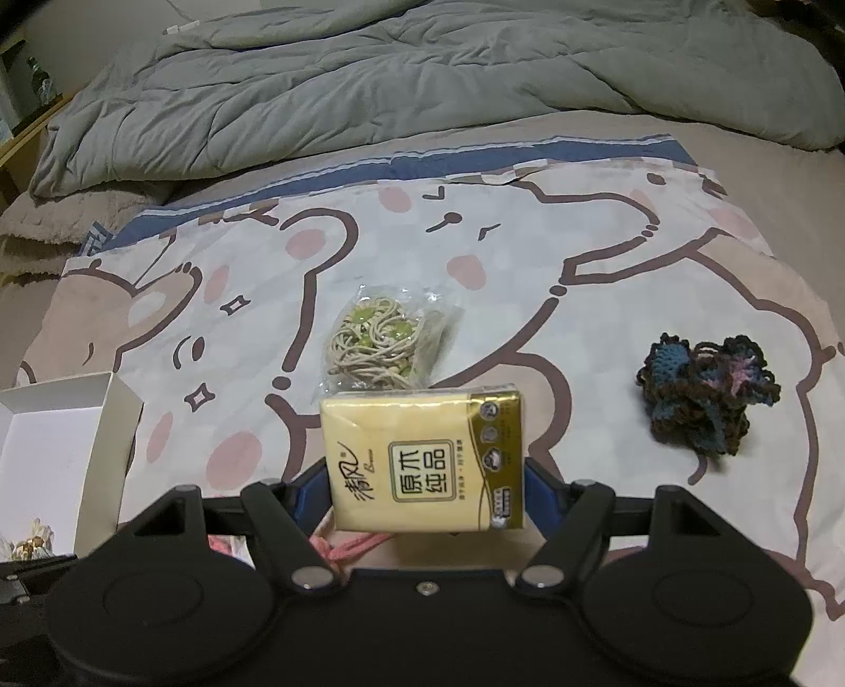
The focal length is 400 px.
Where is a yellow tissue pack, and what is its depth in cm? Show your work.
Position in the image: (435, 458)
Opposite edges: (327, 465), (521, 457)
Size in pixels = √((521 - 327)² + (465 - 457)²) = 194 px
Physical size ≈ 6.2 cm
Distance = focal length × physical size / size in pixels = 400 × 6.2 / 194 = 12.8 cm
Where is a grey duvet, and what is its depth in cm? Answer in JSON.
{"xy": [230, 94], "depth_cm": 47.7}
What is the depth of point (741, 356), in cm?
16.7
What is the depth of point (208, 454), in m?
0.255
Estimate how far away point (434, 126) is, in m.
0.504
